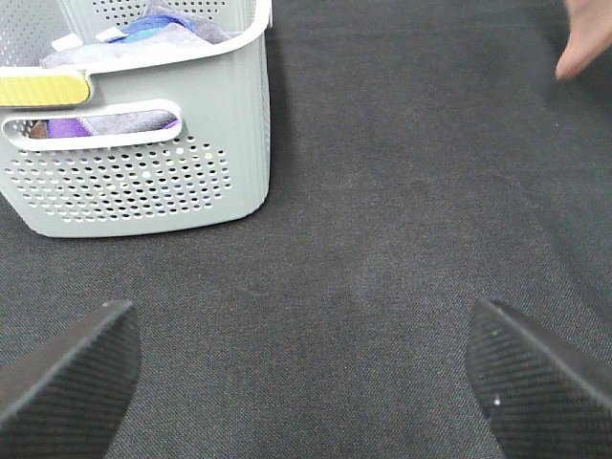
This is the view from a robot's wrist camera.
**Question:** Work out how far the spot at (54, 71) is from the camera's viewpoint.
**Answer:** Around 28.4 cm.

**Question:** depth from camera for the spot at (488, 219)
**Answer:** Its depth is about 43.8 cm.

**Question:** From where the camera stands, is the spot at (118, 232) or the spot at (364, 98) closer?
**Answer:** The spot at (118, 232), by the look of it.

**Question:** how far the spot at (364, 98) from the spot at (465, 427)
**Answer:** About 36.2 cm apart.

